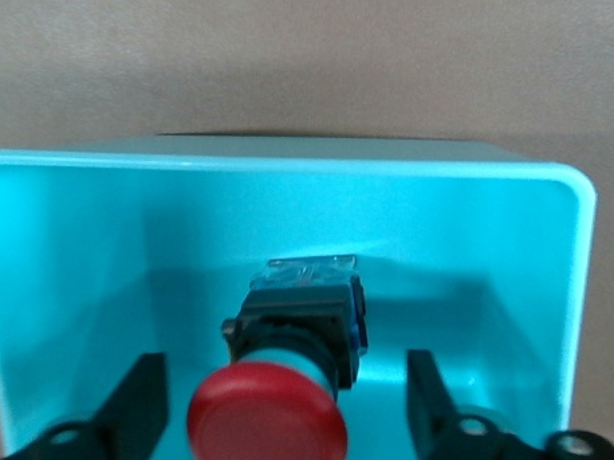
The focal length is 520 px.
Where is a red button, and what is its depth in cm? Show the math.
Location: (270, 427)
Endpoints: (187, 425), (345, 425)
Size in the image = 345 − 187 = 158 px
Physical size ≈ 3.6 cm
Distance from the camera = focal length × physical size ÷ size in the image = 520 × 3.6 ÷ 158 = 11.8 cm
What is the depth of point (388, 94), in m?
0.172
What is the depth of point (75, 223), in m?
0.157
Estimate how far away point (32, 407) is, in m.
0.141
